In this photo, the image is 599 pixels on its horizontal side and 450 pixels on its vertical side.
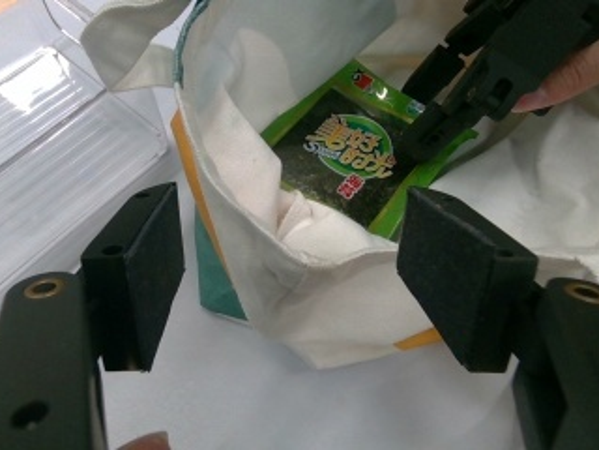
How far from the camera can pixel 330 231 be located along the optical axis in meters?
0.206

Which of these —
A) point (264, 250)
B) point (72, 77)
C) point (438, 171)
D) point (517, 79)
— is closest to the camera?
point (264, 250)

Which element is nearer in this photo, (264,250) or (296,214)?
(264,250)

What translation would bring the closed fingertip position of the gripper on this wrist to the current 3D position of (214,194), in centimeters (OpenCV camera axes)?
(-2.7, -1.2, 1.5)

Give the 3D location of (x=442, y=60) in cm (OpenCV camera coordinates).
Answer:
(9.5, -11.0, 28.1)

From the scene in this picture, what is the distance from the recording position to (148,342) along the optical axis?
83mm

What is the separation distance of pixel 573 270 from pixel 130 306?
0.152 metres

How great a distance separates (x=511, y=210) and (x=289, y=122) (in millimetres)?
149

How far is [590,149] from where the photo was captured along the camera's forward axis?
0.790 feet

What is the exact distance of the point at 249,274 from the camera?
0.493 feet

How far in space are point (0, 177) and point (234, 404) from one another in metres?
0.218

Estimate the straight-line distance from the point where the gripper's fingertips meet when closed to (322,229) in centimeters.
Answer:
9.5

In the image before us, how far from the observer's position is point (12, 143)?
0.273m

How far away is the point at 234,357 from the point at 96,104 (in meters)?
0.216

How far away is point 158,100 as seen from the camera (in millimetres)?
303

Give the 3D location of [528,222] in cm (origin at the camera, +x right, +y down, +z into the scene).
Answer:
(13.4, -0.2, 25.1)

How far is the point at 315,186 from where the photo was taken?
0.830 ft

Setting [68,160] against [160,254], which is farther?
[68,160]

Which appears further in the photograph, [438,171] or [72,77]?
[72,77]

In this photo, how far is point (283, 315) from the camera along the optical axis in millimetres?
164

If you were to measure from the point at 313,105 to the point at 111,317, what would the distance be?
23.4 cm

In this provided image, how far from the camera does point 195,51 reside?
6.09 inches

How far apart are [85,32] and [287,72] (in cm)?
11.8

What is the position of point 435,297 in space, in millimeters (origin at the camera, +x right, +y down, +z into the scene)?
(32, 17, 98)

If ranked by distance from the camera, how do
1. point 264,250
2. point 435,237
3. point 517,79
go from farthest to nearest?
point 517,79 > point 264,250 > point 435,237

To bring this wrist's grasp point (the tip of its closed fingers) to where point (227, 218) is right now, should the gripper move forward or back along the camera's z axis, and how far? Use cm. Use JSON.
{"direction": "forward", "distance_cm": 2.0}

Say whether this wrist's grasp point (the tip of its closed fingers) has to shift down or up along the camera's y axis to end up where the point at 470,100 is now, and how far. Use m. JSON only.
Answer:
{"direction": "up", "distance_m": 0.064}
